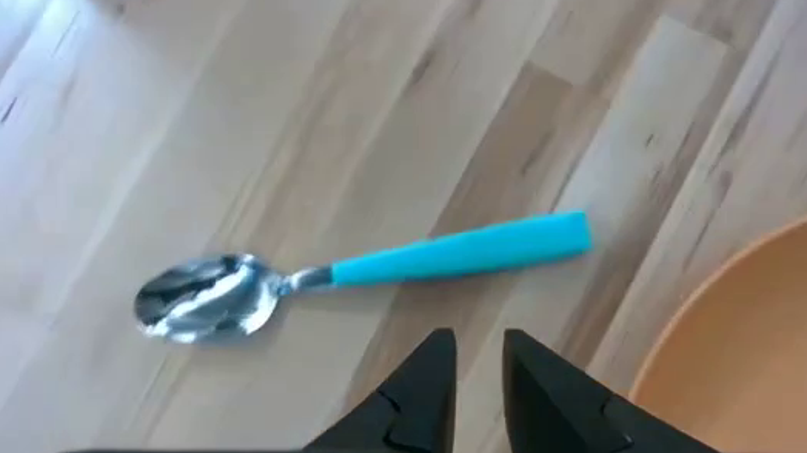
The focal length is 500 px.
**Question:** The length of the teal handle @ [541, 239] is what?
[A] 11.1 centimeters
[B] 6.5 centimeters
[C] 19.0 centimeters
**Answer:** A

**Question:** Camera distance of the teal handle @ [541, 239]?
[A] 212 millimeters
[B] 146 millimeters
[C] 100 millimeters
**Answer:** A

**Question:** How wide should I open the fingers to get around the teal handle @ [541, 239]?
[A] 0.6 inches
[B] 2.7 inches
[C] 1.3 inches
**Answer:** A

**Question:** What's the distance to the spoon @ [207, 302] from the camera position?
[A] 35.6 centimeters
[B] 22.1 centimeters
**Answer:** B

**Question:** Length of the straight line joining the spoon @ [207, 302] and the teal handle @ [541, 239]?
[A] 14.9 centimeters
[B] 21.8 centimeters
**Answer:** A

